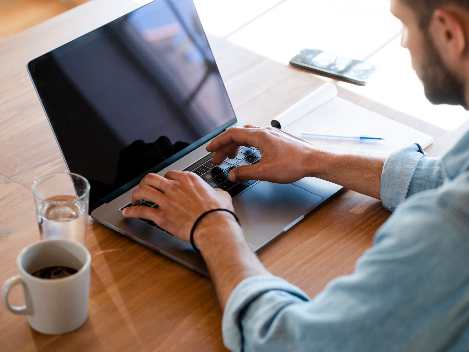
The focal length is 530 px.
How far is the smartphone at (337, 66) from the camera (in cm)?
153.9
